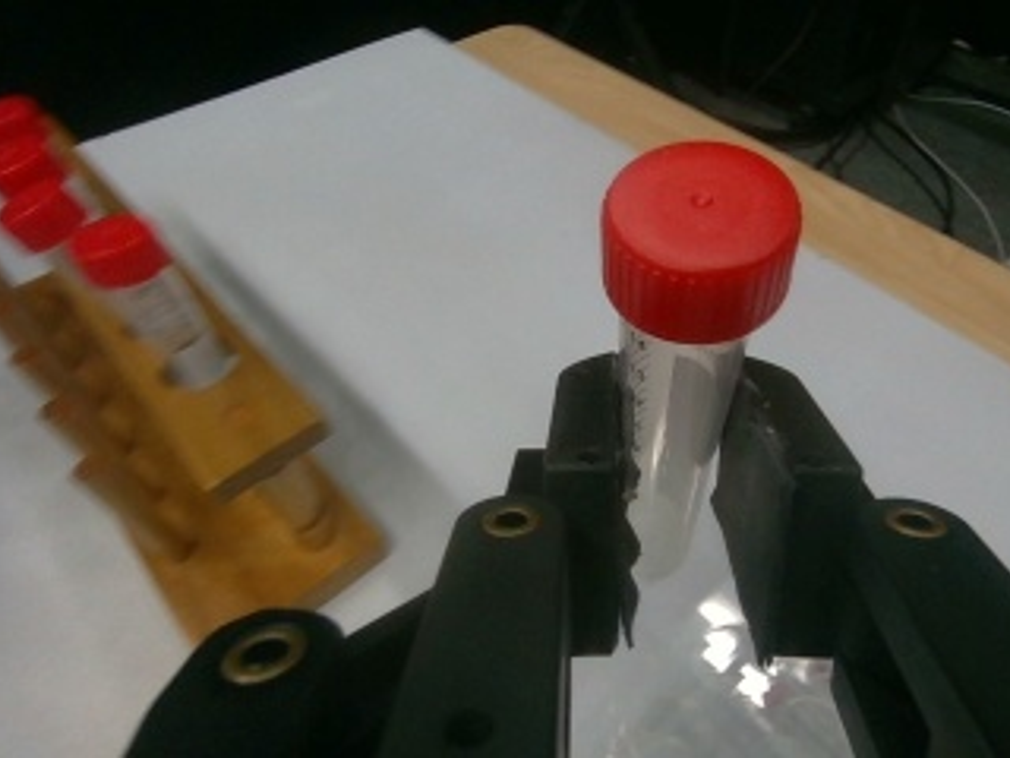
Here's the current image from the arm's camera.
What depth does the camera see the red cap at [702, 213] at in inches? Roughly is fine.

2 inches

